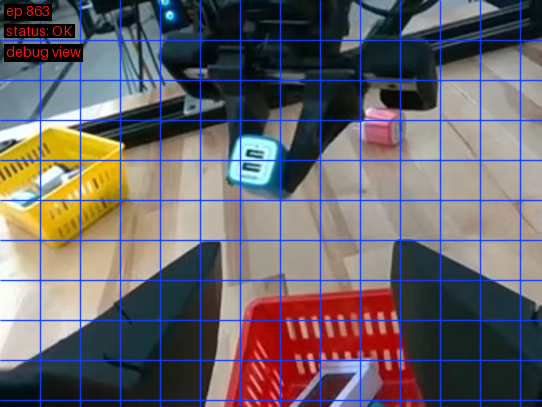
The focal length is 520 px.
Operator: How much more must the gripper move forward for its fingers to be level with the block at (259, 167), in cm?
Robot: about 19.9 cm
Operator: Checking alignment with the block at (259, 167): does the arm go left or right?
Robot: left
